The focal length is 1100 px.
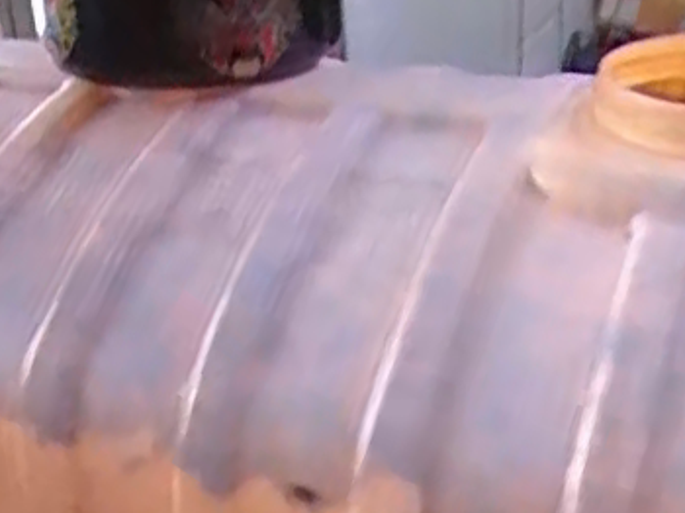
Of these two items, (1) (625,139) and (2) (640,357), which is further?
(1) (625,139)

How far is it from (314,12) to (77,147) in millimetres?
289

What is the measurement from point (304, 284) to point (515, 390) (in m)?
0.183

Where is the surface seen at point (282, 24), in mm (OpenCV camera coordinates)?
(-56, -219, 1050)

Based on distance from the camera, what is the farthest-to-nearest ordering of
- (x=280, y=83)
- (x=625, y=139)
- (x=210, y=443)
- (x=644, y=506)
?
(x=280, y=83) > (x=625, y=139) > (x=210, y=443) > (x=644, y=506)

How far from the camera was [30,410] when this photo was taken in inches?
34.97

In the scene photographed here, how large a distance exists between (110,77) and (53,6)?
0.092 m

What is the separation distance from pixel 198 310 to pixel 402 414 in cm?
20.8

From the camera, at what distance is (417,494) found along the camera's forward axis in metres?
0.764

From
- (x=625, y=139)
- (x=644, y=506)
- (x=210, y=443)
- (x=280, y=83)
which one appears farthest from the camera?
(x=280, y=83)

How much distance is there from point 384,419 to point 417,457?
3.7 centimetres

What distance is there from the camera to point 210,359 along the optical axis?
2.801 ft

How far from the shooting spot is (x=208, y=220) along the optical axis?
95.7cm

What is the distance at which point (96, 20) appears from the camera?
1026 mm

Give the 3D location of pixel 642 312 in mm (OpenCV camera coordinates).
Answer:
(213, 40, 778)

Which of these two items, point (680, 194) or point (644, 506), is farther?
point (680, 194)

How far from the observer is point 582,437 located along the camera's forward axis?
741 mm

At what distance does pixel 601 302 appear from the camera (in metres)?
0.800

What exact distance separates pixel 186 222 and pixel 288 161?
0.110m

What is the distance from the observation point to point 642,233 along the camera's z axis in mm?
821

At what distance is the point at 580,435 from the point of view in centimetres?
74.1

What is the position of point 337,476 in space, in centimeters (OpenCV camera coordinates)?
(-0.4, 15.8, 78.8)

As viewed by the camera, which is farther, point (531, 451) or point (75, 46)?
point (75, 46)
